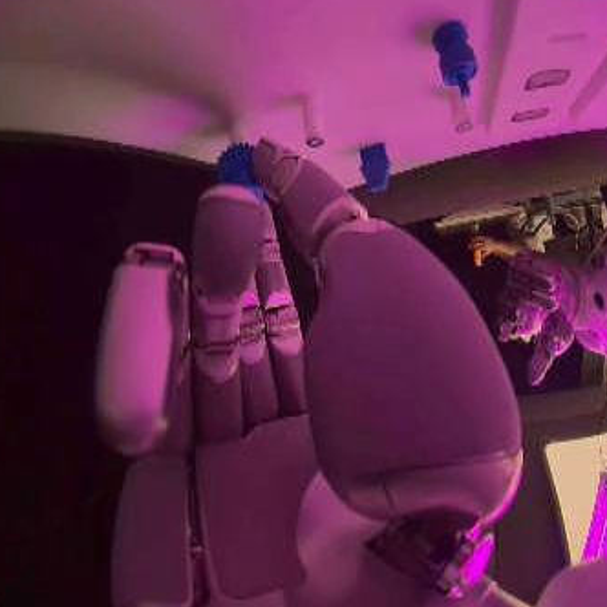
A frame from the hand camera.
Q1. How far into the scene is the blue peg seen at (456, 55), counting from the camera?
[A] 0.038 m
[B] 0.026 m
[C] 0.055 m
A1. [C] 0.055 m

Q2. How far into the scene is the spot at pixel (225, 59), counting from the camera?
[A] 0.038 m
[B] 0.066 m
A2. [B] 0.066 m

Q3. How far into the scene is the spot at pixel (163, 106), counting from the camera?
[A] 0.040 m
[B] 0.020 m
[C] 0.010 m
[D] 0.080 m
A3. [D] 0.080 m

Q4. How far into the scene is the spot at pixel (388, 24), counting from the camera?
[A] 0.012 m
[B] 0.056 m
[C] 0.033 m
[D] 0.020 m
A4. [B] 0.056 m

